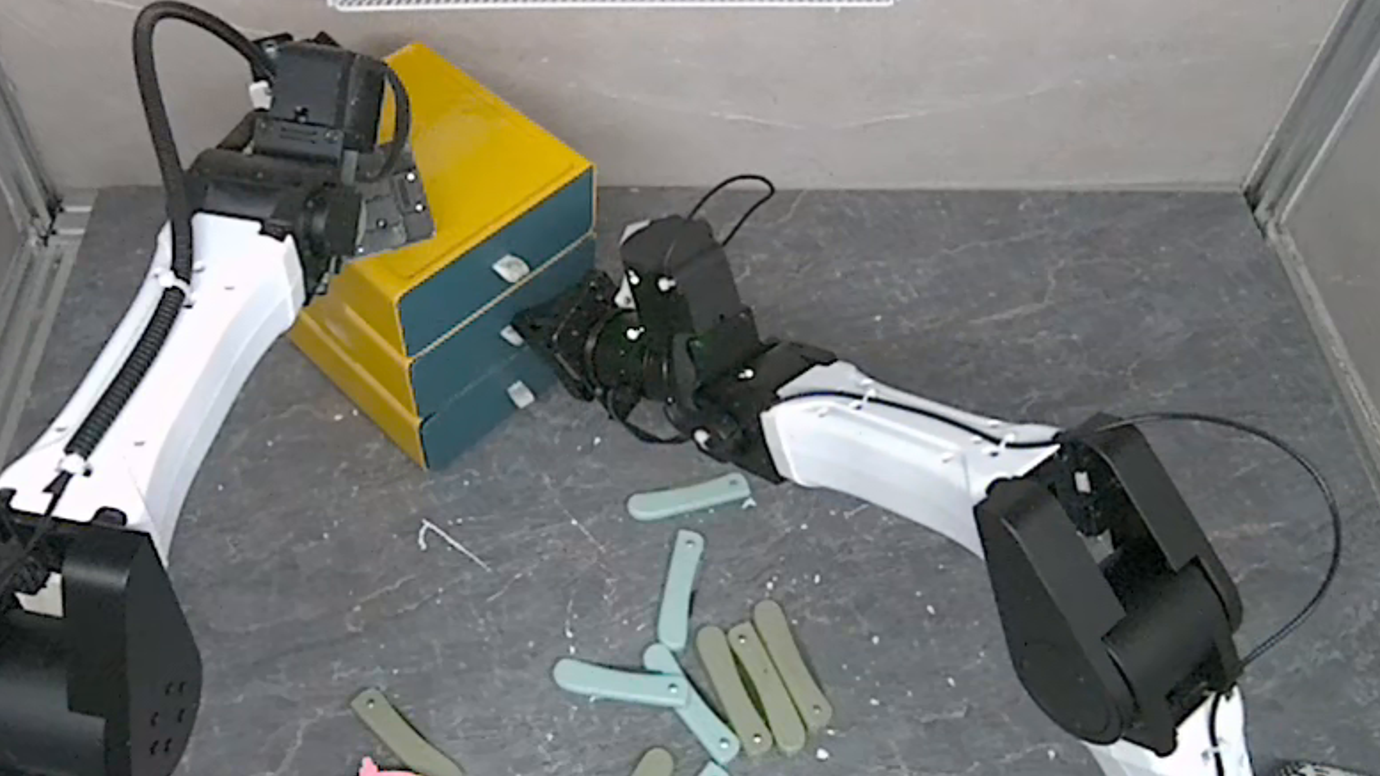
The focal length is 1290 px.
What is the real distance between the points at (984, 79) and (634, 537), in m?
0.523
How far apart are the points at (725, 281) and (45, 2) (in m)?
0.674
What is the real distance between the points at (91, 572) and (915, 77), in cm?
89.1
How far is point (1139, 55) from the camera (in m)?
1.152
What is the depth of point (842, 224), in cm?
121.8
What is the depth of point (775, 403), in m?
0.739
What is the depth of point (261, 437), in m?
1.065
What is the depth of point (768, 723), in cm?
89.9
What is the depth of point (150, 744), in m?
0.518
